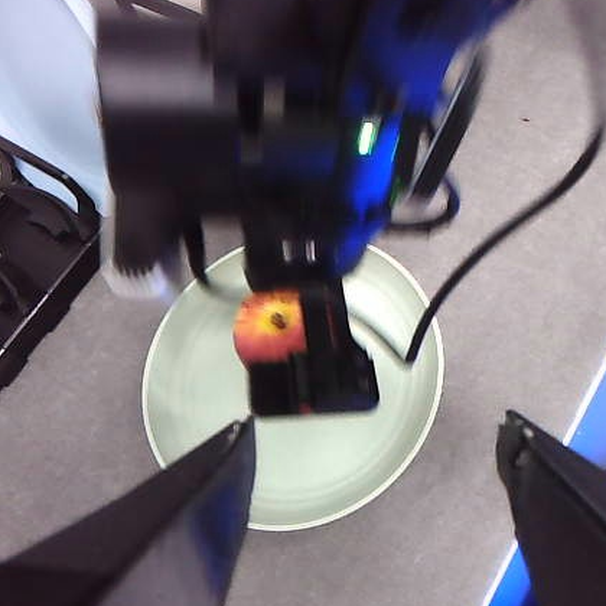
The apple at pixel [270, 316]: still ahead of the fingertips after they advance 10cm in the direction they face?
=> Yes.
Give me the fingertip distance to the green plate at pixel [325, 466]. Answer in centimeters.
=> About 29.6cm straight-line.
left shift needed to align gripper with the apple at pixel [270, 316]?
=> Yes.
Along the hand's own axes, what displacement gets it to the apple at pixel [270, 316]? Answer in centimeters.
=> Go 4.9cm left, 3.8cm down and 16.0cm forward.
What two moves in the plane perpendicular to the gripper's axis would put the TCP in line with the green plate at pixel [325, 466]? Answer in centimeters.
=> Move the gripper 3.4cm left and 17.2cm down.
